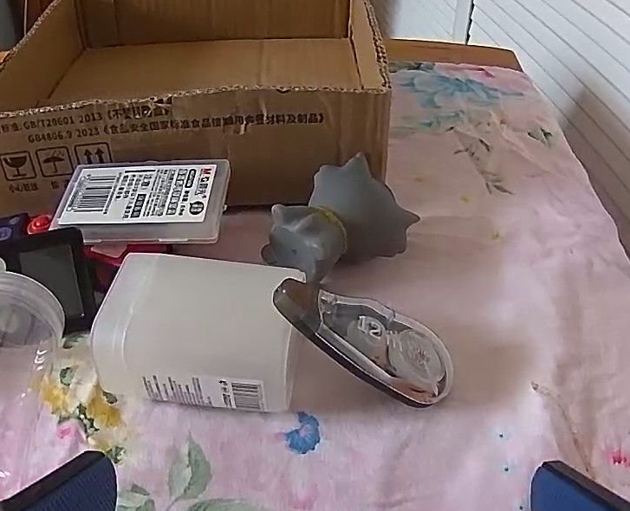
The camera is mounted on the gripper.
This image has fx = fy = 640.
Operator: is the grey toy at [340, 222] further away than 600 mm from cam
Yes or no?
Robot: no
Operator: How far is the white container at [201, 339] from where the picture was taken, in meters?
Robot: 0.253 m
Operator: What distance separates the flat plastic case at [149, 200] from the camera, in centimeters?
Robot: 31.9 cm
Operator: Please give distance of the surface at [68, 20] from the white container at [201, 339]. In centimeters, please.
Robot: 38.4 cm
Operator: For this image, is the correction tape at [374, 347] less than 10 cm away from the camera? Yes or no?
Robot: no
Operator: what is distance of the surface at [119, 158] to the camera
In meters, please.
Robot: 0.347 m
